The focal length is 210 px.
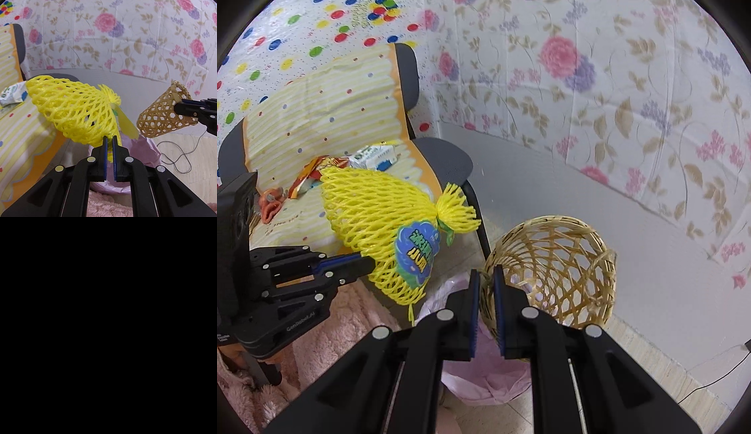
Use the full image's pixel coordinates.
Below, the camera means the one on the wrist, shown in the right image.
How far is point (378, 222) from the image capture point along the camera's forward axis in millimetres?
170

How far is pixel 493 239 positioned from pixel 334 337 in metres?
0.732

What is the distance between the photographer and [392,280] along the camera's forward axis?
0.174m

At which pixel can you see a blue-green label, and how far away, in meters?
[417, 253], 0.185 meters

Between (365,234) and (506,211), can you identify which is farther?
(506,211)

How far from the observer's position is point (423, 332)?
67mm

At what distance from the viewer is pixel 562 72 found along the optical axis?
1.136 feet

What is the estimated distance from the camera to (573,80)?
0.340m

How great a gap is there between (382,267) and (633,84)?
0.491 meters

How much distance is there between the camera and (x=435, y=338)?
6.5 centimetres

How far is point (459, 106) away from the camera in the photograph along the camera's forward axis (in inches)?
27.57

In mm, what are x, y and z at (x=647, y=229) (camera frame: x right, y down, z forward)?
(380, 10, 367)

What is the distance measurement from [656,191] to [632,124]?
0.149 meters

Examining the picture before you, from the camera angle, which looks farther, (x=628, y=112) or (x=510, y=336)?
(x=628, y=112)

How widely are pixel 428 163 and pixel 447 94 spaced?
0.540 meters

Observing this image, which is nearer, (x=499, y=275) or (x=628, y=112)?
(x=499, y=275)

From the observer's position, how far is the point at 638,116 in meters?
0.271

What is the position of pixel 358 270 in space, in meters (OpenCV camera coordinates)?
(-0.109, 0.040, 0.152)
